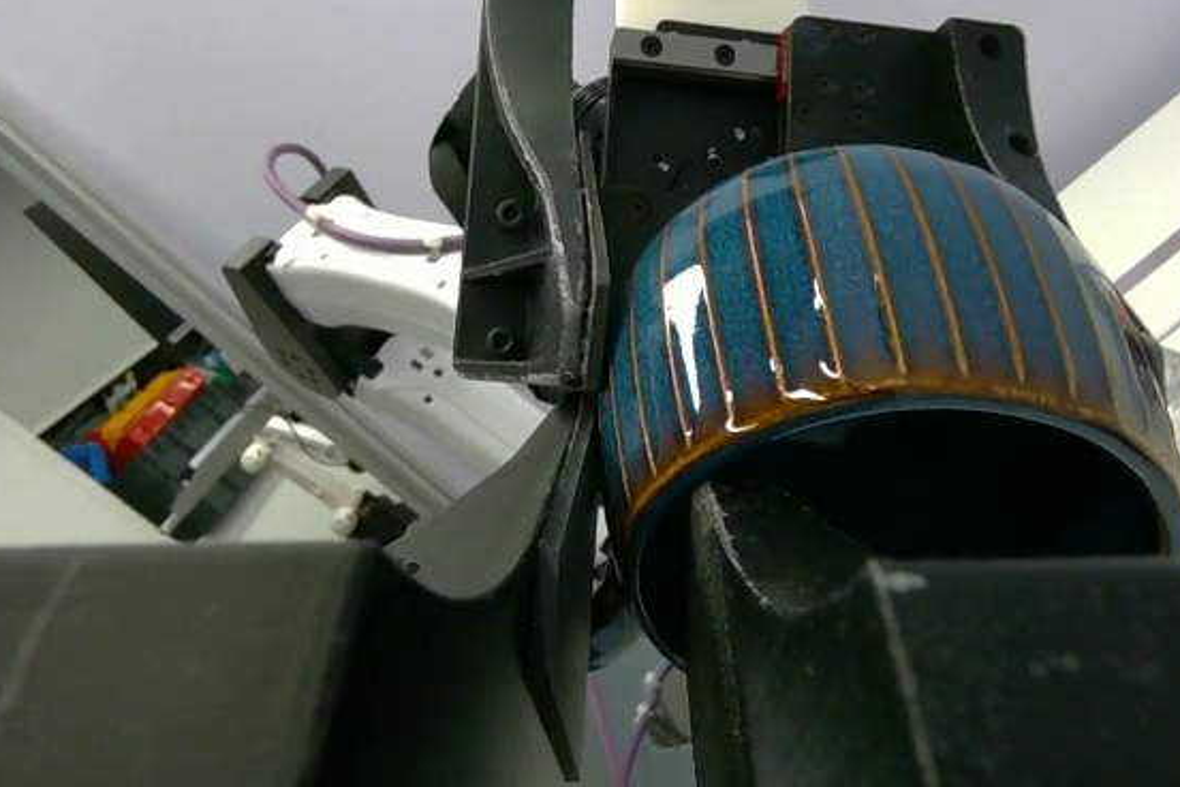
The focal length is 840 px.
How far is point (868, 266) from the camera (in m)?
0.103
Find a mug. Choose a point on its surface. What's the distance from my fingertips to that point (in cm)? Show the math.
Where the fingertips would meet: pixel (631, 388), depth ≈ 14.9 cm
Mug: pixel (866, 332), depth ≈ 9.9 cm
Ahead = object depth - fingertip depth = 9.9 - 14.9 = -5.0 cm
Right of the fingertips ≈ 2.8 cm
Down from the fingertips ≈ -1.3 cm
Distance = √(ahead² + right² + down²) = √((-5.0)² + 2.8² + (-1.3)²) = 5.9 cm
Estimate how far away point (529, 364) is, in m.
0.170
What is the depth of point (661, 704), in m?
0.624
